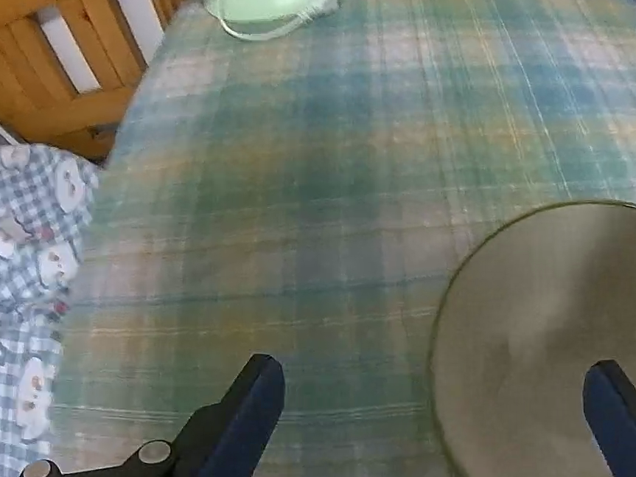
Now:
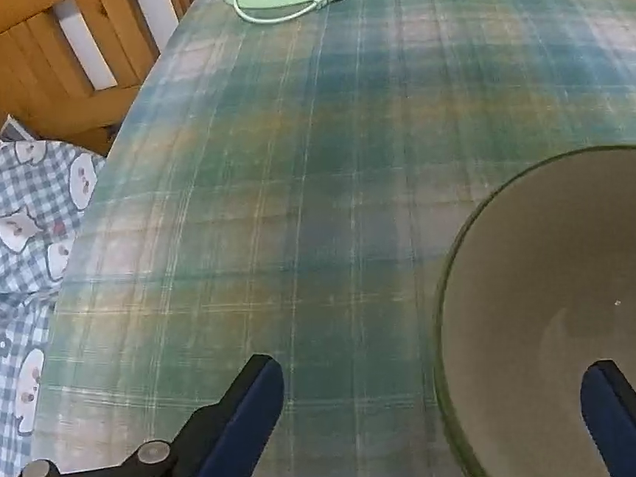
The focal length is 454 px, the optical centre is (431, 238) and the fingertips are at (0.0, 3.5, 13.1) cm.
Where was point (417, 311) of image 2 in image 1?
[406, 331]
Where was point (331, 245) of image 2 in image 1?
[325, 269]
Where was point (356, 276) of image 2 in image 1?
[349, 299]
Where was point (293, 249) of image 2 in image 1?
[290, 272]
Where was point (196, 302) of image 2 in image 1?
[199, 323]
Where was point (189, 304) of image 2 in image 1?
[193, 325]
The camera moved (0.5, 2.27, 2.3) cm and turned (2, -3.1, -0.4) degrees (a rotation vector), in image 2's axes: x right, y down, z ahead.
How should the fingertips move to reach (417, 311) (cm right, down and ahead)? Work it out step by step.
Match in image 1: (406, 331)
Lens distortion: small
With the camera's turn undone = (406, 331) rotated by (-2, 3.1, 0.4) degrees = (430, 347)
Disparity in y = 347 - 311 = 36 px
Pixels from centre = 347 - 238 = 109 px
Depth = (focal length * move down - pixels from centre * move ahead) / disparity = (454 * 2.27 - 109 * 2.3) / 36 = (1030.58 - 250.7) / 36 = 779.88 / 36 = 21.7 cm
Right of the camera = (x - centre x) * depth / focal length = (417 - 431) * 21.7 / 454 = -0.7 cm
Down from the camera = (y - centre y) * depth / focal length = (311 - 238) * 21.7 / 454 = 3.5 cm
From the fingertips = (right, down, depth) - fingertips = (-0.7, 3.5, 21.7) - (0.0, 3.5, 13.1) = (-0.7, 0.0, 8.6) cm
Between the fingers? no
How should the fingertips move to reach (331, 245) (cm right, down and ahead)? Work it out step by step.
Match in image 1: (325, 269)
Lens distortion: small
With the camera's turn undone = (325, 269) rotated by (-2, 3.1, 0.4) degrees = (350, 284)
Disparity in y = 284 - 245 = 39 px
Pixels from centre = 284 - 238 = 46 px
Depth = (focal length * move down - pixels from centre * move ahead) / disparity = (454 * 2.27 - 46 * 2.3) / 39 = (1030.58 - 105.8) / 39 = 924.78 / 39 = 23.7 cm
Right of the camera = (x - centre x) * depth / focal length = (331 - 431) * 23.7 / 454 = -5.2 cm
Down from the camera = (y - centre y) * depth / focal length = (245 - 238) * 23.7 / 454 = 0.4 cm
From the fingertips = (right, down, depth) - fingertips = (-5.2, 0.4, 23.7) - (0.0, 3.5, 13.1) = (-5.2, -3.1, 10.6) cm
Between the fingers? no
